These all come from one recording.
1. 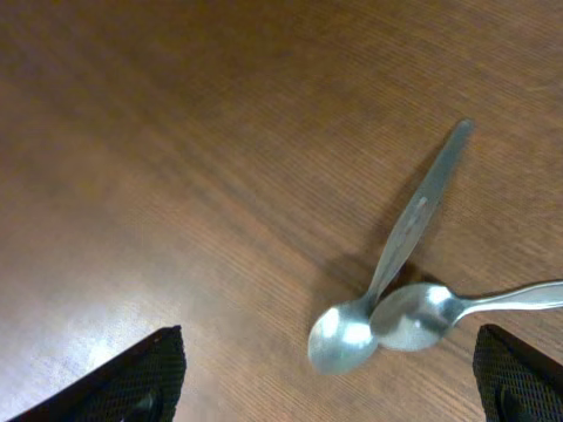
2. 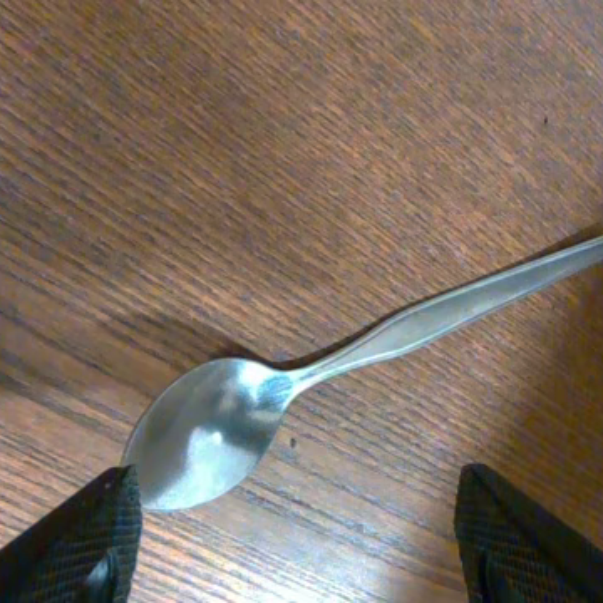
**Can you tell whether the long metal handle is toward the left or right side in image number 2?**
right

